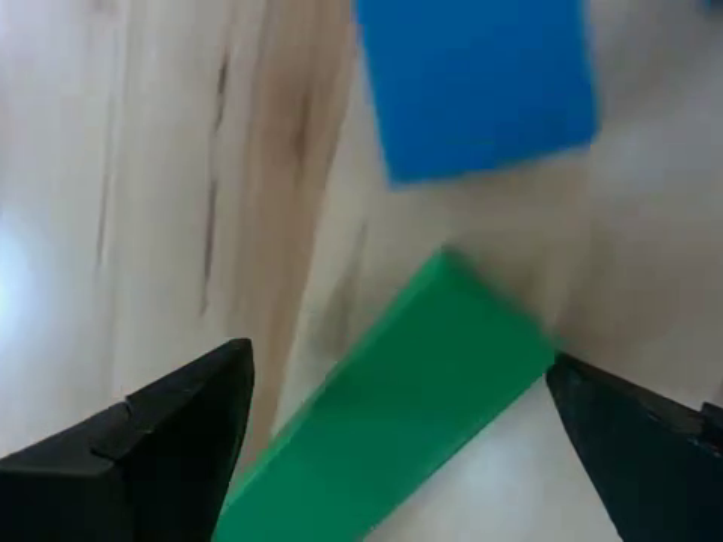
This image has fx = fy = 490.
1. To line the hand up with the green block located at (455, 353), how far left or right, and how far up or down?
The horizontal and vertical correction to target the green block located at (455, 353) is 1.1 cm right and 0.6 cm up.
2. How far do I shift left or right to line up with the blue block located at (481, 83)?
To line the gripper up with the blue block located at (481, 83), it needs to move 0.7 cm right.
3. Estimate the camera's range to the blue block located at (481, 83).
The camera depth at the blue block located at (481, 83) is 6.3 cm.
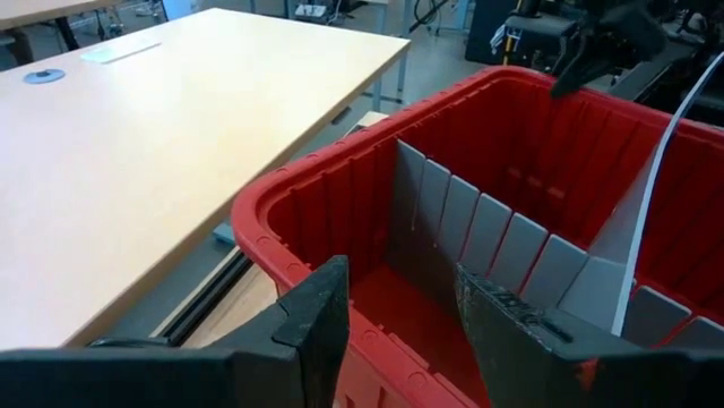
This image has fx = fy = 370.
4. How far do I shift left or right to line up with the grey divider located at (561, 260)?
To line the gripper up with the grey divider located at (561, 260), it needs to move 14.5 cm right.
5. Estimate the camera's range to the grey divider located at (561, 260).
The camera depth at the grey divider located at (561, 260) is 28.8 cm.
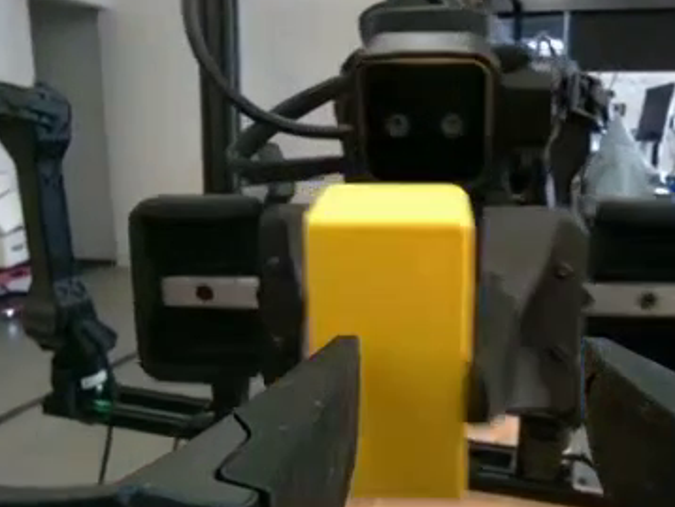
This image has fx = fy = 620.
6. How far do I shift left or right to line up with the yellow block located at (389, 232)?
To line the gripper up with the yellow block located at (389, 232), it needs to move 1.7 cm left.
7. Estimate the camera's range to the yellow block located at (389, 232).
The camera depth at the yellow block located at (389, 232) is 11.4 cm.
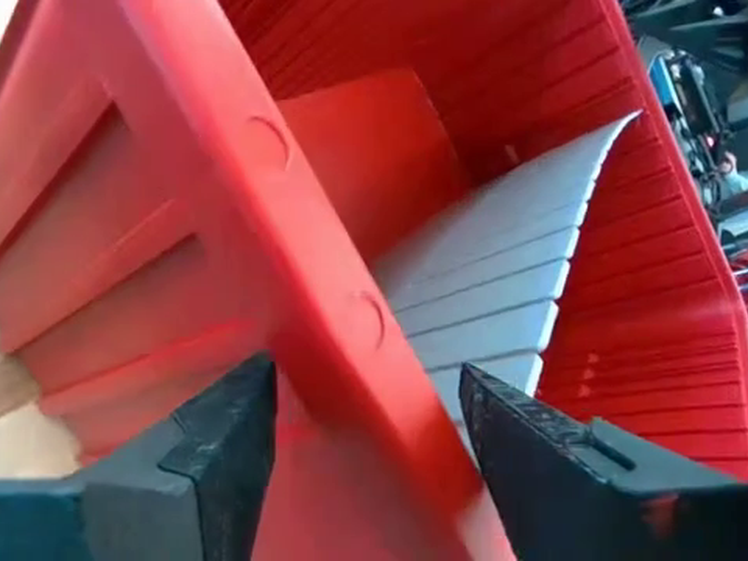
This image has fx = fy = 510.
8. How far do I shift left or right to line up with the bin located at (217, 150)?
To line the gripper up with the bin located at (217, 150), it needs to move 2.7 cm left.
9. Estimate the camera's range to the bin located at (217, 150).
The camera depth at the bin located at (217, 150) is 8.5 cm.
